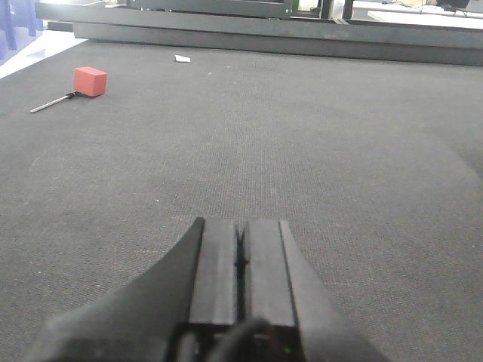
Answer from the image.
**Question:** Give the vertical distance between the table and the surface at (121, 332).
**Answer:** It's 14.5 cm up.

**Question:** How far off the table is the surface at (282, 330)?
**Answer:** It's 13.8 cm up.

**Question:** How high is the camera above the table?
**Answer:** It's 19.9 cm up.

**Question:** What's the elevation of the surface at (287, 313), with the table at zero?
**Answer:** Its height is 13.8 cm.

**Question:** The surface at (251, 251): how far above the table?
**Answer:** It's 13.4 cm up.

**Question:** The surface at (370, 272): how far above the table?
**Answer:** It's 0.0 cm up.

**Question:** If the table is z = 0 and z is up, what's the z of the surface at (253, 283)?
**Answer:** Its height is 13.6 cm.

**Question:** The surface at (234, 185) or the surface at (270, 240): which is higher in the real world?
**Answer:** The surface at (270, 240) is higher.

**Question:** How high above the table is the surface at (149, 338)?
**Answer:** Its height is 14.5 cm.

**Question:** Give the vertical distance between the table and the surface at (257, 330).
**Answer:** It's 13.9 cm up.

